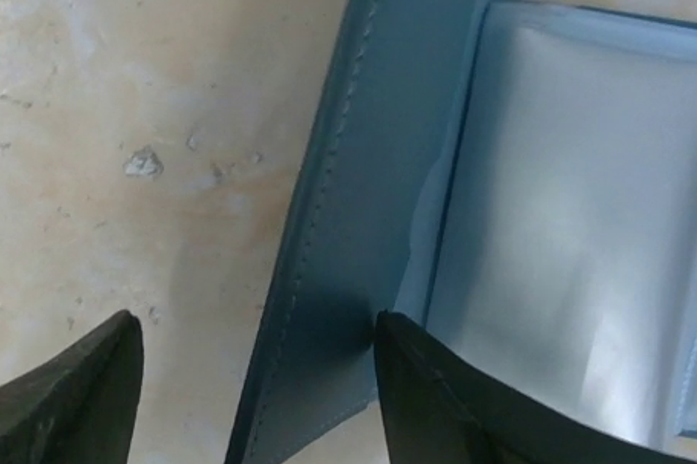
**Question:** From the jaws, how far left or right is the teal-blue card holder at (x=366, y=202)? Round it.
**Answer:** It comes to 2 cm to the right.

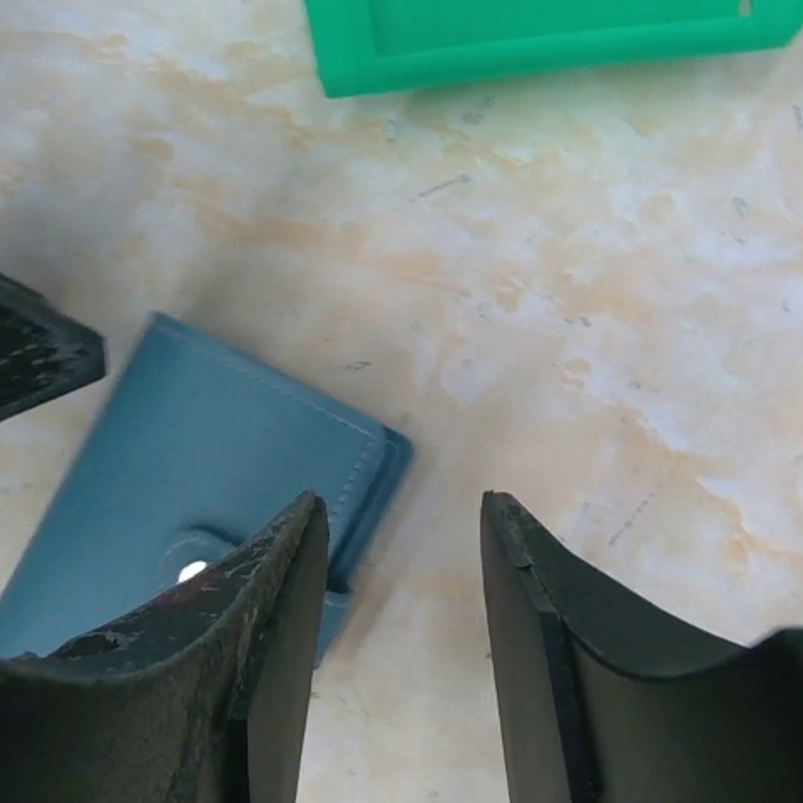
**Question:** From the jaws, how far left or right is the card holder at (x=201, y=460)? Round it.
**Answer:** It comes to 5 cm to the left.

